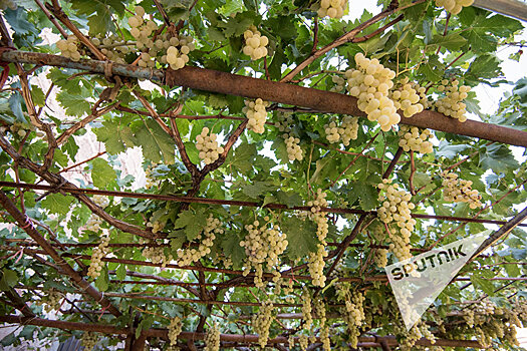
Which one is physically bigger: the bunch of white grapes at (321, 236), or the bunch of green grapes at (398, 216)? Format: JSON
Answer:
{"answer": "bunch of white grapes"}
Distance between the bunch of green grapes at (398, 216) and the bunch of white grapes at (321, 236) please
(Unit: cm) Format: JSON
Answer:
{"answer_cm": 22.1}
